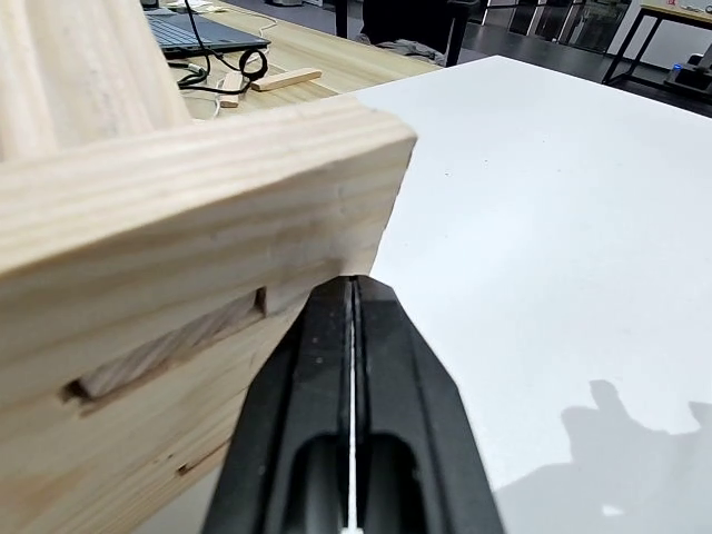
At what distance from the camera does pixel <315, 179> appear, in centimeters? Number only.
7
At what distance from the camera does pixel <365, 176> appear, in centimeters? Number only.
8
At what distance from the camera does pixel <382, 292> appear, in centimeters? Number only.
9
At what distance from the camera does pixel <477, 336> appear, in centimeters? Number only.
21
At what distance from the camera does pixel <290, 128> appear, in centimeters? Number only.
8
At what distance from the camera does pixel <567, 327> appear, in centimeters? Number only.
22
